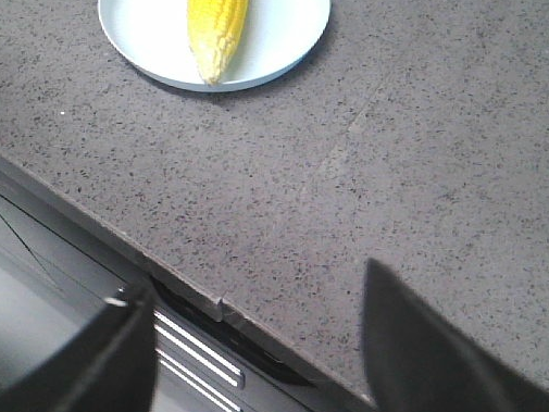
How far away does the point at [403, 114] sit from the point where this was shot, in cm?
39.8cm
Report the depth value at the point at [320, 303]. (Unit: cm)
32.5cm
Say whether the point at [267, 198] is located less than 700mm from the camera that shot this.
yes
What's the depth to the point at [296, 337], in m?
0.314m
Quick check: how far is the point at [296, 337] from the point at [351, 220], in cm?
8.6cm
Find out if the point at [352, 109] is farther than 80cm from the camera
no
